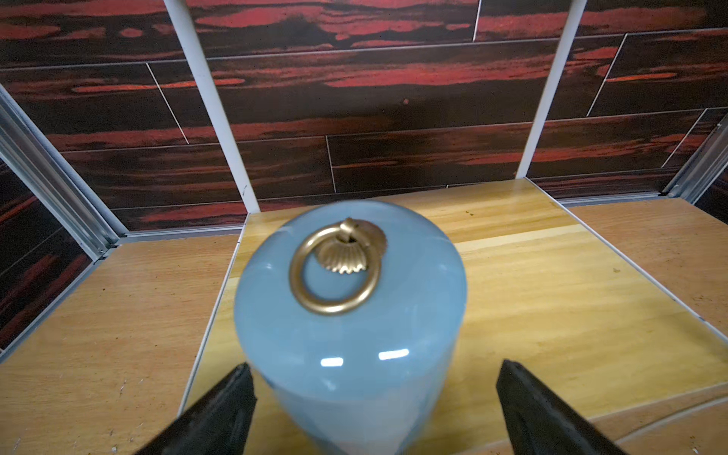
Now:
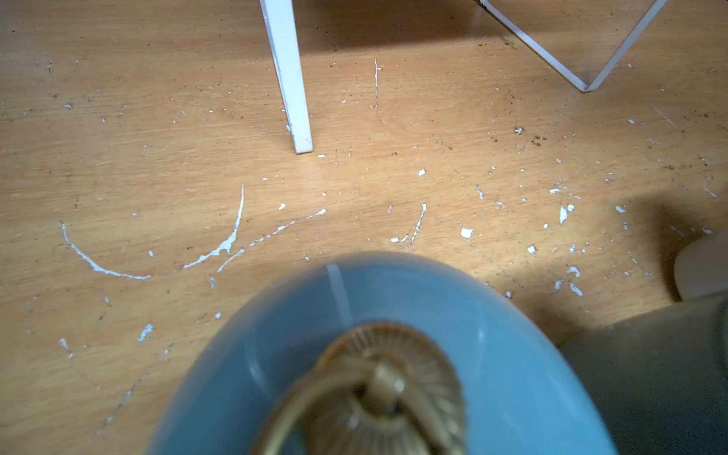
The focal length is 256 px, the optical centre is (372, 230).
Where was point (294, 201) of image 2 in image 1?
out of view
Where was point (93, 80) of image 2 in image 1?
[144, 414]
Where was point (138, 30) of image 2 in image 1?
[195, 339]
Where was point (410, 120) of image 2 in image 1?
out of view
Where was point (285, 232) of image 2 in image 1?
out of view
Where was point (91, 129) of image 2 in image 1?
out of view
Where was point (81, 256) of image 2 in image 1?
out of view
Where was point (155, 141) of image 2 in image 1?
out of view
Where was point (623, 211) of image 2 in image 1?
out of view
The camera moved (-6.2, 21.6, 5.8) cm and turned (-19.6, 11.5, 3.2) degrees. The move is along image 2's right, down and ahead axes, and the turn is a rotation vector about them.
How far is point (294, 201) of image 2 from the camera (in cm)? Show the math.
Match in image 1: out of view, so can't triangulate
Depth ~ 16.3 cm
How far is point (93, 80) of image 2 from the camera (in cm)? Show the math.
Match in image 1: (144, 414)
Lens distortion: small, but non-square pixels can throw off triangulation
Depth ~ 20.5 cm
